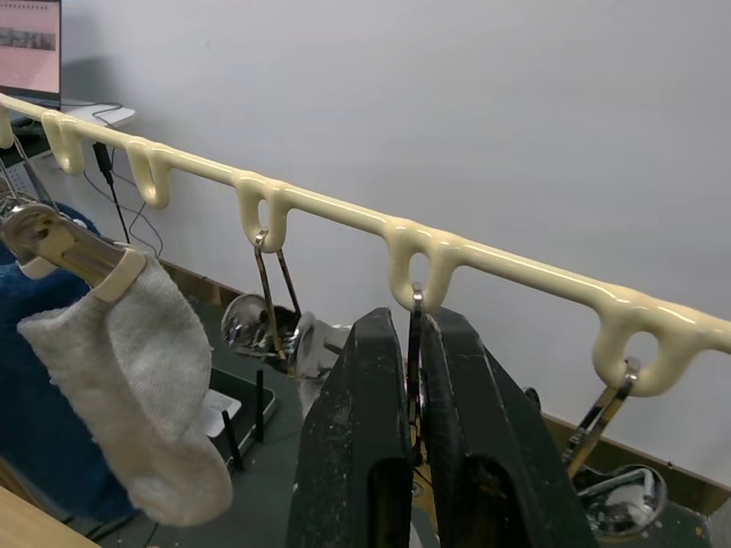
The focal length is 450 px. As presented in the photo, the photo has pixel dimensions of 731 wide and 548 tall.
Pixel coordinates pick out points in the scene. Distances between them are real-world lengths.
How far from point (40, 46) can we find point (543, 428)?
4.161 ft

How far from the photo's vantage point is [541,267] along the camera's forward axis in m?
0.090

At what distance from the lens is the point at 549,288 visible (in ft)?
0.300

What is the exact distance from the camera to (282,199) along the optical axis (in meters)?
0.120

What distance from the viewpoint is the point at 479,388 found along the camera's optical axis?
0.229 feet

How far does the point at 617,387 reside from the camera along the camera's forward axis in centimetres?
10.3

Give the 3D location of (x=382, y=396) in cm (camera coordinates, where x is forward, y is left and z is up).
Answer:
(6.7, -0.2, -1.9)

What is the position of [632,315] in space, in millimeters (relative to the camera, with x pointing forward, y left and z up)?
(89, -53, -9)

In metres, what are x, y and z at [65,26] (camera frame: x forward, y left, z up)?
(1.033, 0.716, 0.575)

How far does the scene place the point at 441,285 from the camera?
0.097 m

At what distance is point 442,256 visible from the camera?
0.098 m

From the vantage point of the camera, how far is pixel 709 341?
0.287 ft

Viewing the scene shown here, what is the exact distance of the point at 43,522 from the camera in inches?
10.43
